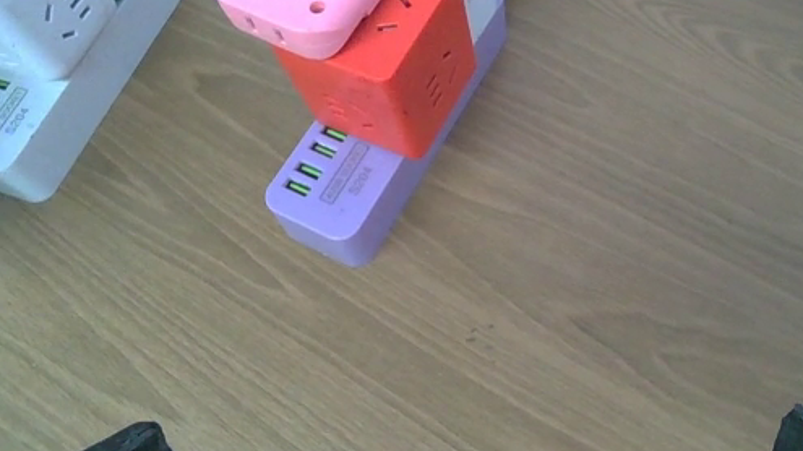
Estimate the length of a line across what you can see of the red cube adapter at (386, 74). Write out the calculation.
Actual size ≈ 7.8 cm
Endpoints: (321, 120), (466, 19)
Apparent size = √((466 - 321)² + (120 - 19)²) = 177 px
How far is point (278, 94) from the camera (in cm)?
34.4
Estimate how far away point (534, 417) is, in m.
0.266
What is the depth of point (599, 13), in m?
0.352
